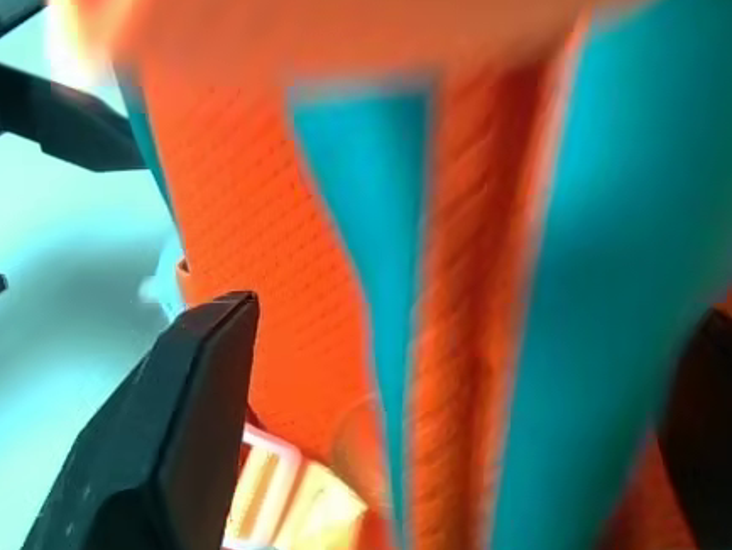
1. Which one is less deep in the scene, the surface at (215, 173) or the surface at (146, 379)? Use a full sentence.
Of the surface at (215, 173) and the surface at (146, 379), nearest the camera position is the surface at (146, 379).
2. Distance between the surface at (222, 210) and the surface at (215, 173) please
Use a full sentence.
The Euclidean distance from the surface at (222, 210) to the surface at (215, 173) measures 0.010 meters.
3. Which is closest to the camera between the surface at (117, 466) and the surface at (222, 210)? Use a full sentence.
Out of the surface at (117, 466) and the surface at (222, 210), closest to the camera is the surface at (117, 466).
